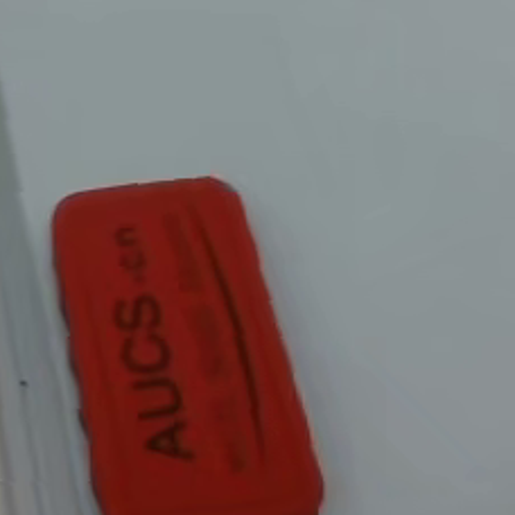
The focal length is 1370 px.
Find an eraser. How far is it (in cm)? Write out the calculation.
Position in the image: (184, 373)
Edge pixels: (80, 391), (286, 353)
Size in pixels = √((286 − 80)² + (391 − 353)²) = 209 px
Physical size ≈ 5.8 cm
Depth = focal length × physical size ÷ size in pixels = 1370 × 5.8 ÷ 209 = 38.0 cm
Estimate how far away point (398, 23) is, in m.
0.48
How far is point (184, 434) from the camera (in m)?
0.36
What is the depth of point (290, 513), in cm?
35.1
